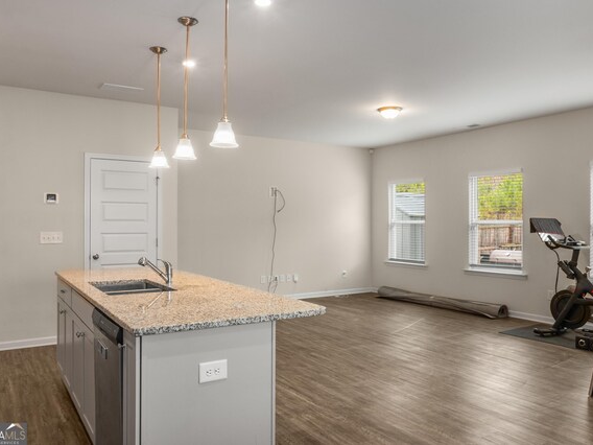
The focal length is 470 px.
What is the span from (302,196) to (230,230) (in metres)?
1.42

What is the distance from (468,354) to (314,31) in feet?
10.7

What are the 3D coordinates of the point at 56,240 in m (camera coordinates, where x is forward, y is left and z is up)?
(5.00, 2.53, -0.19)

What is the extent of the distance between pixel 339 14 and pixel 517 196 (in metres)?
4.41

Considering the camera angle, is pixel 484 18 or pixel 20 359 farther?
pixel 20 359

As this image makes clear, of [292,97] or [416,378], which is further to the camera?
[292,97]

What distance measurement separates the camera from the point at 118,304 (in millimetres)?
2354

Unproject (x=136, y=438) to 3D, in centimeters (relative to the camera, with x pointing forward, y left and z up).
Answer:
(188, 64, -86)

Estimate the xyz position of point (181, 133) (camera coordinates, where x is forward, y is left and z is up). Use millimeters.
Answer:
(6704, 1633, 1264)

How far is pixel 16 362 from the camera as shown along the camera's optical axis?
429cm

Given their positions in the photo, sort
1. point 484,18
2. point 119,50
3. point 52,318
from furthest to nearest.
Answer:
point 52,318 → point 119,50 → point 484,18

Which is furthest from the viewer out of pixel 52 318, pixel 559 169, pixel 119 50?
pixel 559 169

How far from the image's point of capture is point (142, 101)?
5379 mm

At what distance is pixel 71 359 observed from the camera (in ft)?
10.3

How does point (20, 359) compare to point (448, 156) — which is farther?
point (448, 156)

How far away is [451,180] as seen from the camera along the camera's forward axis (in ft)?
23.8

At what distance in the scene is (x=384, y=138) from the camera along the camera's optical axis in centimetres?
765

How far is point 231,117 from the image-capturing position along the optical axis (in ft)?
19.9

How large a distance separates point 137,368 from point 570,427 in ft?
8.69

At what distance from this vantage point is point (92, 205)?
5189 mm

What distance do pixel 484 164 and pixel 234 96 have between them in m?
3.78

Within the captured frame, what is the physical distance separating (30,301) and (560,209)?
6174mm

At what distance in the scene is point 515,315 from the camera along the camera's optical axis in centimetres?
637
